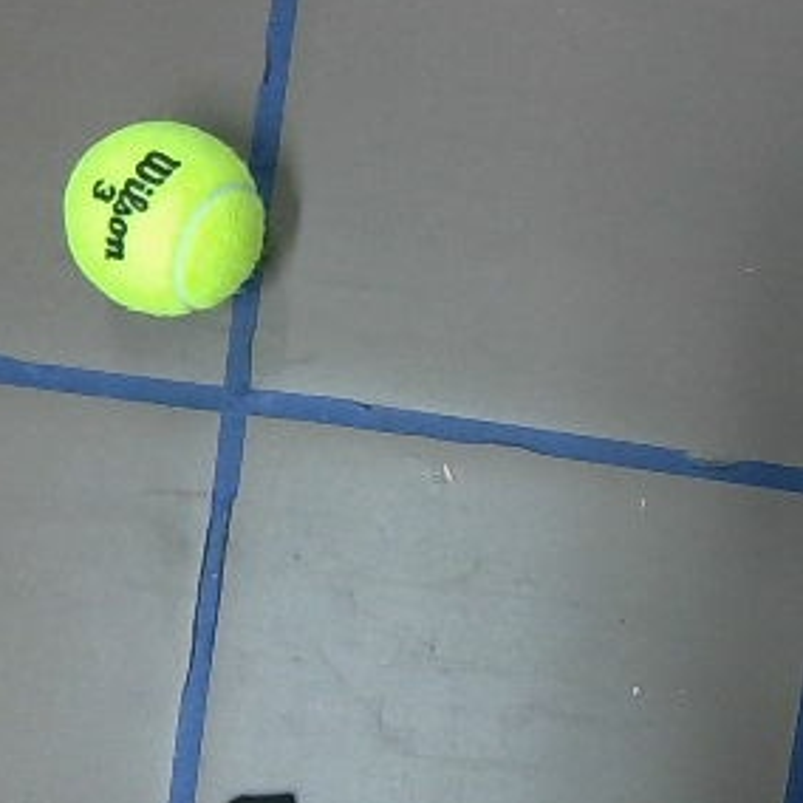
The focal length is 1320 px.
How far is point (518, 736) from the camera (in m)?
0.51
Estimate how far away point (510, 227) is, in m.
0.50
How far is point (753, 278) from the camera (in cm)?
49.9
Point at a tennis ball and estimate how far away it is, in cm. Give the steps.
Pixel: (162, 219)
Endpoints: (63, 219), (264, 219)
Span in the image = 264 − 63 = 201 px
Actual span ≈ 6.6 cm
Distance from the camera = focal length × actual span ÷ span in the image = 1320 × 6.6 ÷ 201 = 43.3 cm
